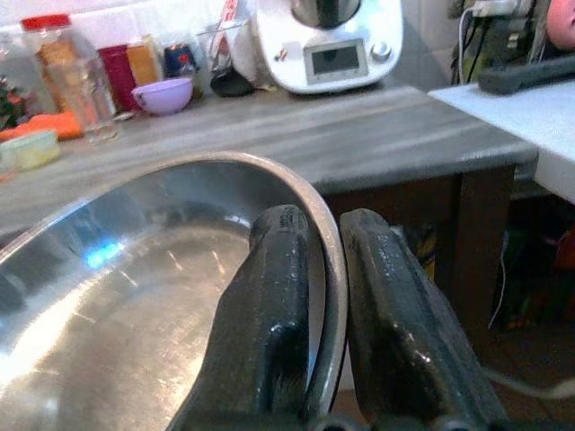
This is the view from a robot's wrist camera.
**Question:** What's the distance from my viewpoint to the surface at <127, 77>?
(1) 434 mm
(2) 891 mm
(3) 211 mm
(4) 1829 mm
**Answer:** 2

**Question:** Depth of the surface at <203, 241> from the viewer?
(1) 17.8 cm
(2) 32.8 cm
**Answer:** 1

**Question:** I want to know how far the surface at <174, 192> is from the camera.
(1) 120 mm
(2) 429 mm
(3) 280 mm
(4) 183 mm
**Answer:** 4

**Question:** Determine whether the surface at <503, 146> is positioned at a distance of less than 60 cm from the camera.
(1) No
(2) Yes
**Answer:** 2

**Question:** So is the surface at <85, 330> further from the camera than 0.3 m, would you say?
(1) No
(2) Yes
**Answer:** 1

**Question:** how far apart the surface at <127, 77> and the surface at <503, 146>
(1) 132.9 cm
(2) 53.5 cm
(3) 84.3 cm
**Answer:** 3

